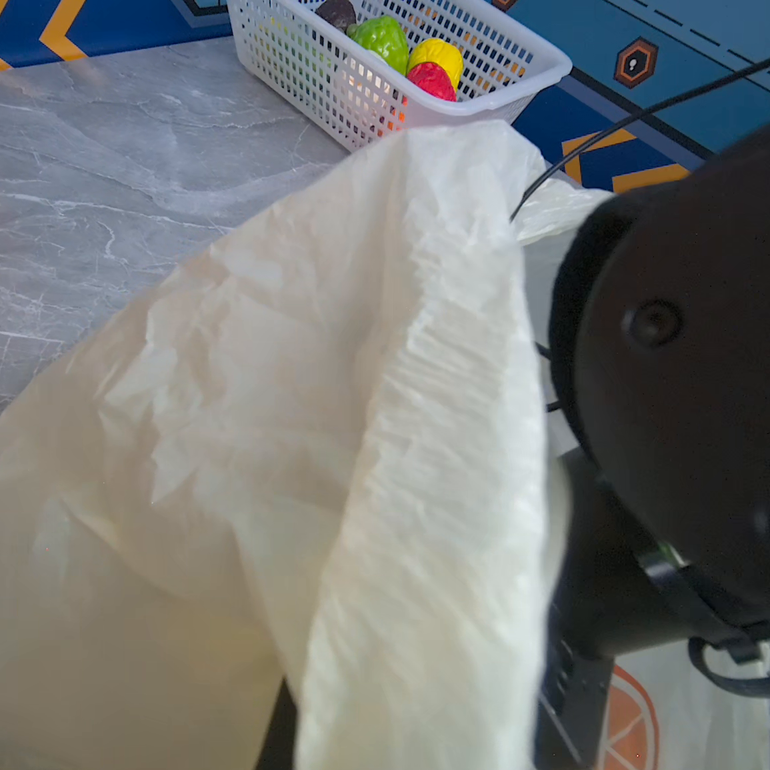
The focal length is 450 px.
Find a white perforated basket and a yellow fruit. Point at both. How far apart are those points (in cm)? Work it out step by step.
White perforated basket: pixel (340, 85), depth ≈ 44.3 cm
Yellow fruit: pixel (433, 51), depth ≈ 52.0 cm
Difference in the image plane ≈ 14.0 cm
Depth difference = 52.0 − 44.3 = 7.7 cm
Total distance = √(difference in the image plane² + depth difference²) = √(14.0² + 7.7²) = 16.0 cm
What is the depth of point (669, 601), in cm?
11.6
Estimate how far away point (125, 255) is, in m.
0.357
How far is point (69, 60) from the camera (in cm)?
51.7
